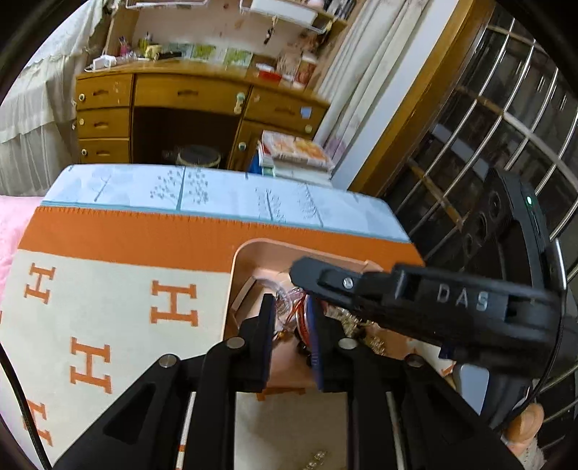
**Question:** Distance of the spot at (426,221) from the lens?
**Answer:** 26.1 inches

**Question:** Find the depth of the spot at (170,113).
**Answer:** 34.0 inches

**Question:** Verify: the spot at (264,280) has smaller depth from the camera than the spot at (280,375).
**Answer:** no

**Question:** distance from camera to the spot at (128,251)?
**Answer:** 7.6 inches

**Question:** Camera distance of the spot at (425,294)?
**Answer:** 2.5 inches

**Question:** what's the real distance the spot at (425,294) to the spot at (280,375)
**Answer:** 6.2 inches

**Question:** What is the distance between the camera and the spot at (331,155)?
**Answer:** 39.2 inches

